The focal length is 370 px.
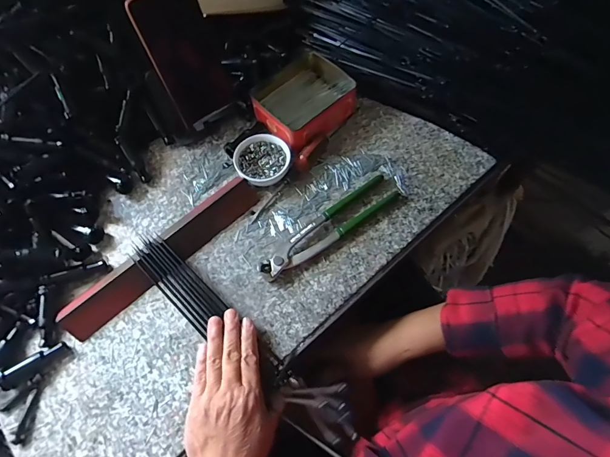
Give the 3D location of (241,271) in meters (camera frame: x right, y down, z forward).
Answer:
(-0.076, 0.052, 0.441)

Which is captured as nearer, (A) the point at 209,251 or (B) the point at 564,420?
(B) the point at 564,420

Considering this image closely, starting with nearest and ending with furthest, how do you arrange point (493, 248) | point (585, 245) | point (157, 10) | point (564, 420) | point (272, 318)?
point (564, 420), point (272, 318), point (157, 10), point (493, 248), point (585, 245)

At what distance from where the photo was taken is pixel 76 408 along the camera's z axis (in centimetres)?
38.5

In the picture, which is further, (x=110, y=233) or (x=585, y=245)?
(x=585, y=245)

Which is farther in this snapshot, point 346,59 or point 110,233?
point 346,59

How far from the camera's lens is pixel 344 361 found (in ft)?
1.72

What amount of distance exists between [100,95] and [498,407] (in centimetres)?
55.2

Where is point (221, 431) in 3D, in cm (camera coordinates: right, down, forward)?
(-7.8, 19.0, 34.3)

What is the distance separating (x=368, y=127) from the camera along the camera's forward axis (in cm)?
52.8

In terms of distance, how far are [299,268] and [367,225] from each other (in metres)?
0.10

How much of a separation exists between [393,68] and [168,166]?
0.35 metres

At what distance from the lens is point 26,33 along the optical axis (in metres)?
0.45

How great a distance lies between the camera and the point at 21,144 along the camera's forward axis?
0.45 metres

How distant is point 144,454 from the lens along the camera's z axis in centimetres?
36.4

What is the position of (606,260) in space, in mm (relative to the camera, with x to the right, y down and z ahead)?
(1007, 107, 1222)

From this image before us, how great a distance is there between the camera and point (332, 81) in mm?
552

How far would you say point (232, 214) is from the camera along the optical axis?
474 mm

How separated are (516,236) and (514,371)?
3.654ft

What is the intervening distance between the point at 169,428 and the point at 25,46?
487mm

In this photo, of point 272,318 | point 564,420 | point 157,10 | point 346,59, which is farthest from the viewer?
point 157,10

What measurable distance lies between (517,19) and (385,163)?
23.8 cm

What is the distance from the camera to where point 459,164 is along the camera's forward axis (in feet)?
1.62
